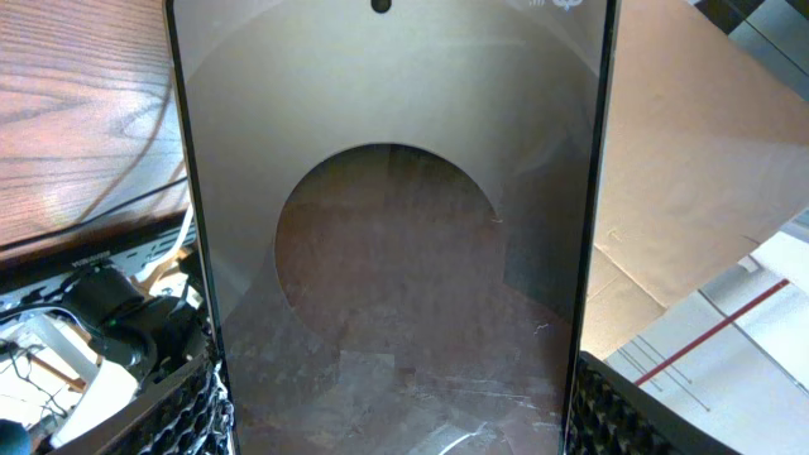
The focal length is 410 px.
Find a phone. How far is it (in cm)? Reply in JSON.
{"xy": [395, 118], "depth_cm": 7.7}
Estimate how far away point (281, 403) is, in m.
0.10
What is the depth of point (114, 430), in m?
0.06
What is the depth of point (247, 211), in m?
0.08
